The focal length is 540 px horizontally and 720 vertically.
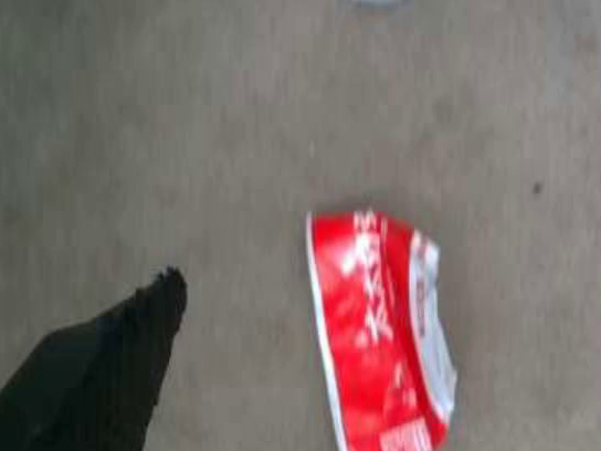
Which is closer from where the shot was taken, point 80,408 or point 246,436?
point 80,408

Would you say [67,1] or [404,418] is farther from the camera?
[67,1]

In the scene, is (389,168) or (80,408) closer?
(80,408)

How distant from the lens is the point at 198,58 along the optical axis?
1.475 ft

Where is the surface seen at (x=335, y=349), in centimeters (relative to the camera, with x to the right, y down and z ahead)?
(2.8, 7.4, 42.3)

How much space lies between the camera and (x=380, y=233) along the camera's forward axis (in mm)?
414

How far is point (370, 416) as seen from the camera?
1.359ft

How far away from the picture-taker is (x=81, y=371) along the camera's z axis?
0.311 ft

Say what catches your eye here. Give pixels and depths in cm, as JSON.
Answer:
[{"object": "flattened red-and-white carton", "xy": [380, 345], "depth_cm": 41.9}]

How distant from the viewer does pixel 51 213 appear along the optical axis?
1.453 ft

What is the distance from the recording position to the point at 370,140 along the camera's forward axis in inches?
17.64

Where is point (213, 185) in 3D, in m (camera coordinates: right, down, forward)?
(-0.068, -0.023, 0.445)

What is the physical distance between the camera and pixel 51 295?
439 mm

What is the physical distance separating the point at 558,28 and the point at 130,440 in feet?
1.497

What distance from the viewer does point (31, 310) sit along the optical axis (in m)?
0.439

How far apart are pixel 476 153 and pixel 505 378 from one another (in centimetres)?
14.7

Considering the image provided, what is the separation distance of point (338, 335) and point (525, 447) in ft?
0.595

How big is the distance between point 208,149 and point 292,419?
0.578ft
